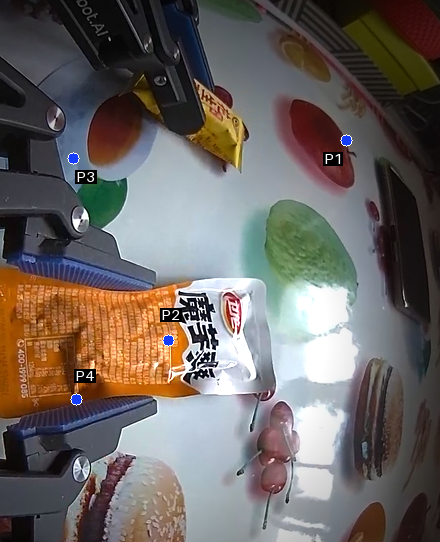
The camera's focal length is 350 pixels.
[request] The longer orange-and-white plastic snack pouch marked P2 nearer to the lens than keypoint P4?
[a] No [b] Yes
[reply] a
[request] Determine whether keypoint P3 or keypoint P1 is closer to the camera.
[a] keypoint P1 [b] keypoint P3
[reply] b
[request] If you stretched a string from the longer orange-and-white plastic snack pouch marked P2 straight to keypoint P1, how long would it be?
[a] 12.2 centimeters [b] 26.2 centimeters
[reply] b
